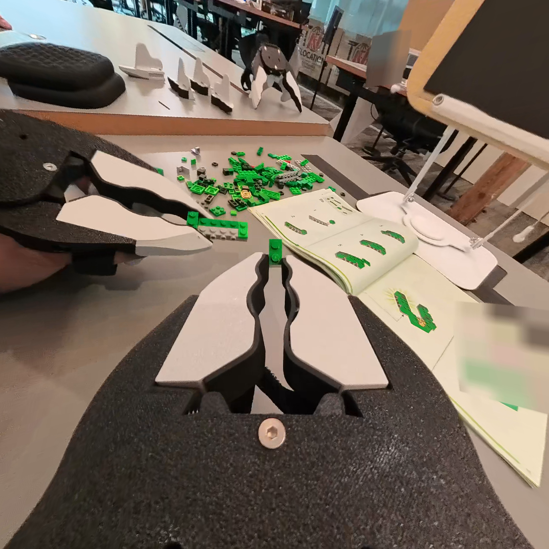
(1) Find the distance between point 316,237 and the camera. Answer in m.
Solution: 0.320 metres
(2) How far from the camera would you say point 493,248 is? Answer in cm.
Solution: 43.5 centimetres
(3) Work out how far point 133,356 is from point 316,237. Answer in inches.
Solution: 11.1 inches
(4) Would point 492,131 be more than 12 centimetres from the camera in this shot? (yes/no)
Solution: Yes
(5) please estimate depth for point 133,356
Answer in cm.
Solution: 6.9 centimetres
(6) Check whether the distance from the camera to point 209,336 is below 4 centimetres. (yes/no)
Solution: No
